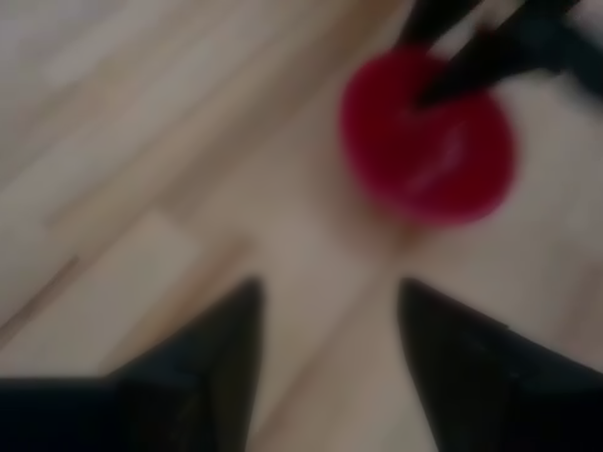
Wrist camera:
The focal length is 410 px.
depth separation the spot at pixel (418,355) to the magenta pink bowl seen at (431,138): 0.175 m
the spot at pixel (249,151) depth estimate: 0.275 m
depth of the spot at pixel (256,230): 0.262 m
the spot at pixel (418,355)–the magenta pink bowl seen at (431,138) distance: 0.204 m
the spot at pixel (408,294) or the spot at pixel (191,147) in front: the spot at pixel (408,294)
